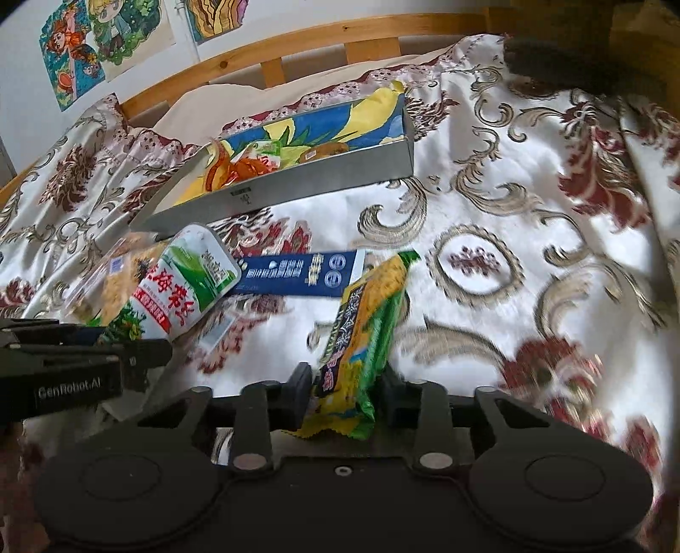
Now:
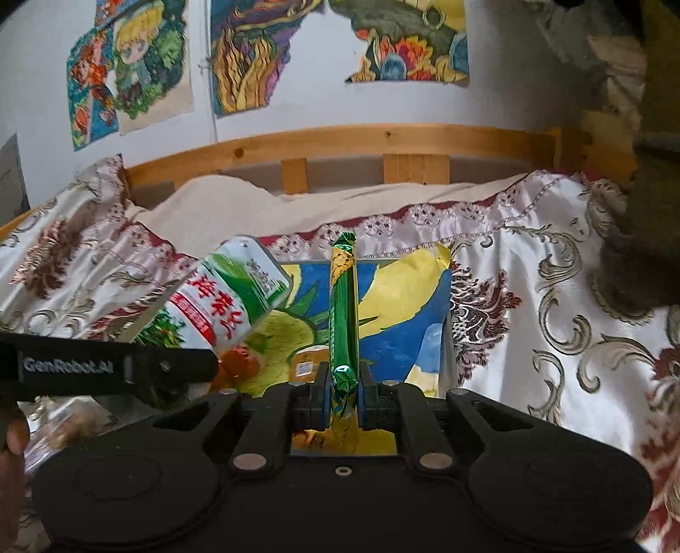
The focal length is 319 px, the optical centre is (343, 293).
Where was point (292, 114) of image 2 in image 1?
[263, 28]
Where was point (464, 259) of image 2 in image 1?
[416, 95]
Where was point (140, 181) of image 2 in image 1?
[136, 110]
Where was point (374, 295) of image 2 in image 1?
[352, 122]
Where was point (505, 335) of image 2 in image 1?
[447, 117]
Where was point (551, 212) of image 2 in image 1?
[479, 57]
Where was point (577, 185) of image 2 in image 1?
[496, 36]
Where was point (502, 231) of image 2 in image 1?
[443, 73]
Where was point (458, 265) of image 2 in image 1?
[412, 98]
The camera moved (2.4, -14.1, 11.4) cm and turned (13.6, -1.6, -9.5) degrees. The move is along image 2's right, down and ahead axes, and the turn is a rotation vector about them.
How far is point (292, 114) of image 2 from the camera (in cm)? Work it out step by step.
Same point in image 1: (263, 28)
Lens distortion: too large to triangulate
Depth ≈ 55.0 cm
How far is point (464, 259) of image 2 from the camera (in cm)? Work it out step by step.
Same point in image 1: (416, 95)
Lens distortion: too large to triangulate
Depth ≈ 36.8 cm
